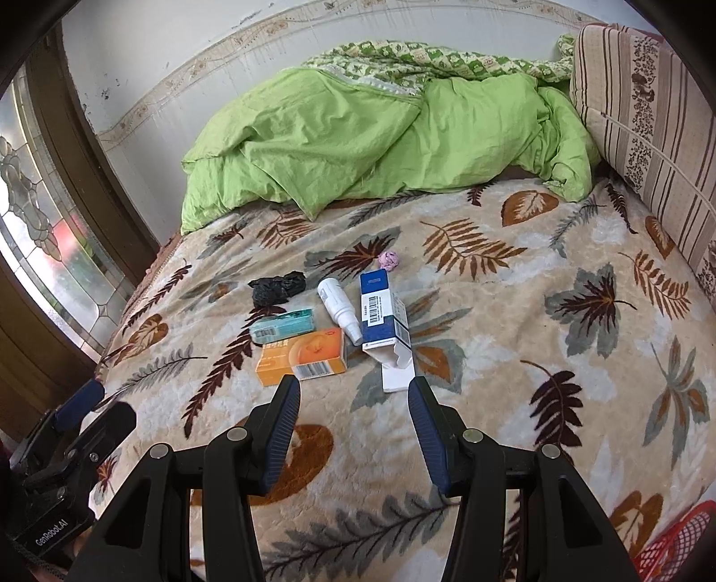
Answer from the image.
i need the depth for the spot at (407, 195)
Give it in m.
0.513 metres
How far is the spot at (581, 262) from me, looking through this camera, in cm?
28.8 centimetres
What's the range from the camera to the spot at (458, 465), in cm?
6.7 centimetres
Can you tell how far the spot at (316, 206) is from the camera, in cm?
51.5 centimetres
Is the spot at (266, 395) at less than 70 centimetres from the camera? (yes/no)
Yes
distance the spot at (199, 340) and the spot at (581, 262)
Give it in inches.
23.0 inches
